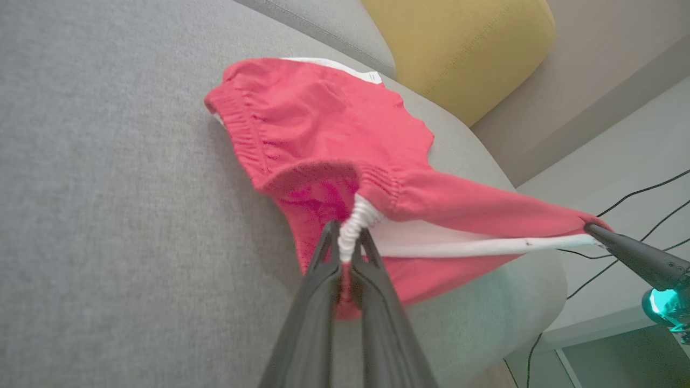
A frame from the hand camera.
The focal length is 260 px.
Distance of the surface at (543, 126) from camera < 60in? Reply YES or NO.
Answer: YES
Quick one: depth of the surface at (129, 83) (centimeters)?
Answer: 16.4cm
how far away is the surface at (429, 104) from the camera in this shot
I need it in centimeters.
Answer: 53.1cm
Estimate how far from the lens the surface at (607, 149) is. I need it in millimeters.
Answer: 834mm
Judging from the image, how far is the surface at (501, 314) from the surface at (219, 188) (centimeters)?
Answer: 31.8cm
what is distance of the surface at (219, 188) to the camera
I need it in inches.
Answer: 6.4in
